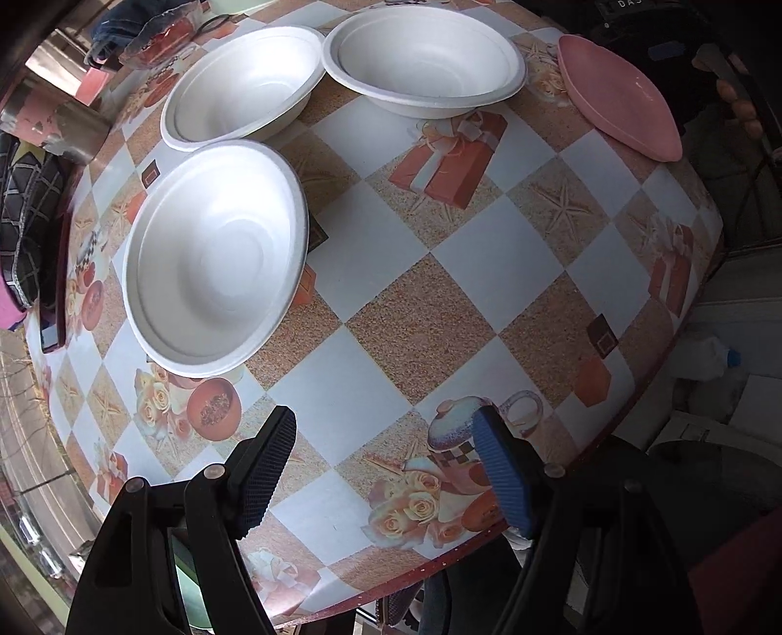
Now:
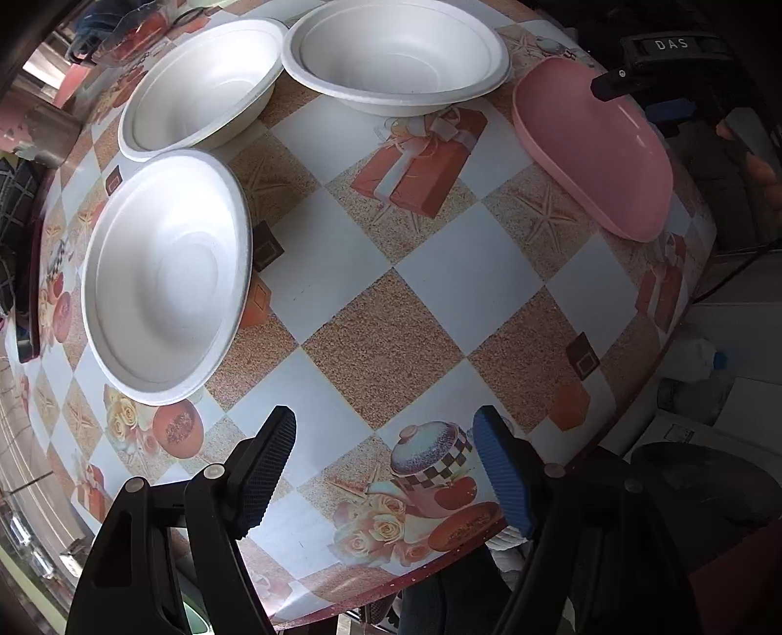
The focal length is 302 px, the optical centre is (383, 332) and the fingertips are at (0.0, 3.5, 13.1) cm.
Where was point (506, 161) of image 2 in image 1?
[525, 159]
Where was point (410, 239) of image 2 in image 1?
[444, 227]
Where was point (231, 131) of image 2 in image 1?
[277, 126]
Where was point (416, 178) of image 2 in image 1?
[447, 173]
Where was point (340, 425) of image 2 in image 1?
[379, 401]
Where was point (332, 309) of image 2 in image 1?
[374, 290]
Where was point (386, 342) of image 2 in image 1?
[425, 320]
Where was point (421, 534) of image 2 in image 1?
[455, 512]
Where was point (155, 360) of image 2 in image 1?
[200, 337]
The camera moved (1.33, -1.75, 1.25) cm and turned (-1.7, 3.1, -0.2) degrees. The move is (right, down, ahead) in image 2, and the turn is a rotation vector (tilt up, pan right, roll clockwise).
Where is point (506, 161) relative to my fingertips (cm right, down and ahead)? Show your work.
In image 1: (525, 159)
Lens distortion: too large to triangulate
Estimated depth ≈ 15.9 cm
Right of the camera ≈ 7.8 cm
Down from the camera ≈ -10.9 cm
Offset = (right, down, depth) − fingertips = (7.8, -10.9, 15.9) − (0.0, 3.5, 13.1) = (7.8, -14.4, 2.8) cm
Between the fingers? no
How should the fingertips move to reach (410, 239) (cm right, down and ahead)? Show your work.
In image 1: (444, 227)
Lens distortion: too large to triangulate
Estimated depth ≈ 16.1 cm
Right of the camera ≈ 1.5 cm
Down from the camera ≈ -5.2 cm
Offset = (right, down, depth) − fingertips = (1.5, -5.2, 16.1) − (0.0, 3.5, 13.1) = (1.5, -8.7, 3.0) cm
Between the fingers? no
